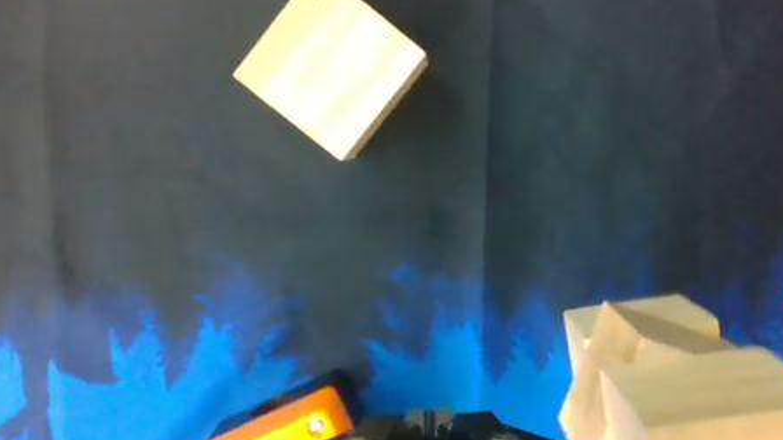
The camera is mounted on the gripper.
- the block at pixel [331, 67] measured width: 6.2 centimeters.
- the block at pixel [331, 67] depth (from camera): 34.0 centimeters.
